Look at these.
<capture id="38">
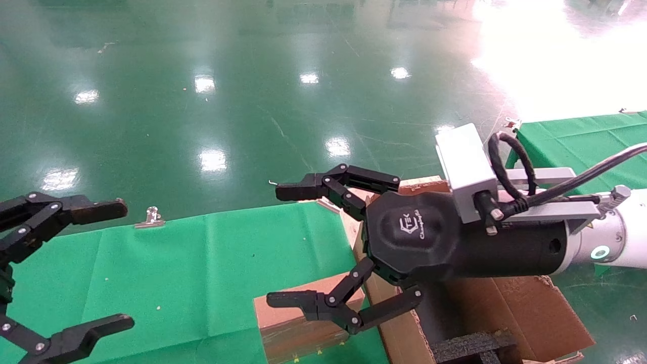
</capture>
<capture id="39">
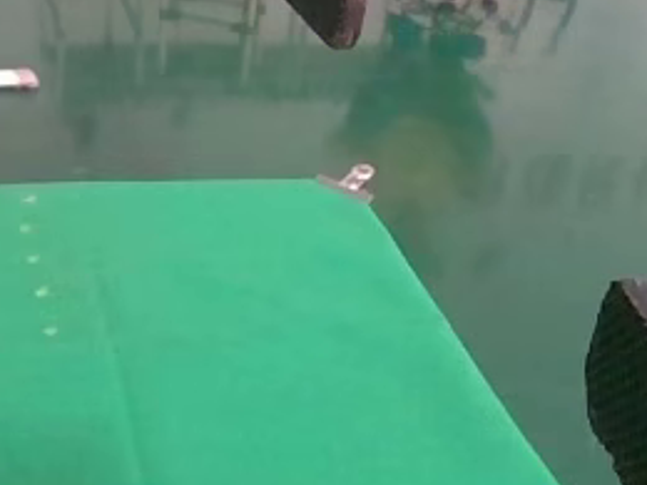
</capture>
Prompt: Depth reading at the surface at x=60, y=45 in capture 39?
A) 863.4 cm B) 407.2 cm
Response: B)

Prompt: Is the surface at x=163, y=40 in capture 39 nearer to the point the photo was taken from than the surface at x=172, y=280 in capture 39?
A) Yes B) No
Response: B)

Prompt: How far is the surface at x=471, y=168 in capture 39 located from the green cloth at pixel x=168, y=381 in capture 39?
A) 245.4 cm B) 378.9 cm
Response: A)

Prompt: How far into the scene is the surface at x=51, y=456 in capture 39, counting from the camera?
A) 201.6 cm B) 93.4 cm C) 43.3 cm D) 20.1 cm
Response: B)

